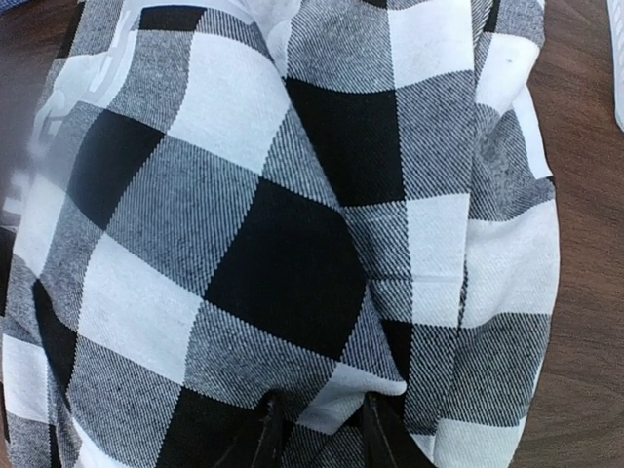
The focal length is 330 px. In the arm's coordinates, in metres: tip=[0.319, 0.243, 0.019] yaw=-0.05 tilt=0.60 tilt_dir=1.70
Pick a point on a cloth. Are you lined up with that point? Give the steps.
Cloth: at (291, 197)
Going straight down, the gripper lands at: (322, 409)
Error right in the picture ≈ -0.005 m
Error up in the picture ≈ 0.061 m
Picture right, in the arm's axes = (cos(yaw), sin(yaw)) = (cos(-0.05), sin(-0.05)) = (0.999, -0.050)
Picture up, in the arm's axes = (-sin(yaw), cos(yaw)) = (0.050, 0.999)
Move = error right × picture right + error up × picture up = -0.005 × (0.999, -0.050) + 0.061 × (0.050, 0.999) = (-0.002, 0.061) m
Target = tip + move = (0.319, 0.243) + (-0.002, 0.061) = (0.317, 0.304) m
Distance to move = √((-0.002)² + 0.061²) = 0.061 m
Lined up (within 0.02 m)? 0.061 ≥ 0.02, so no
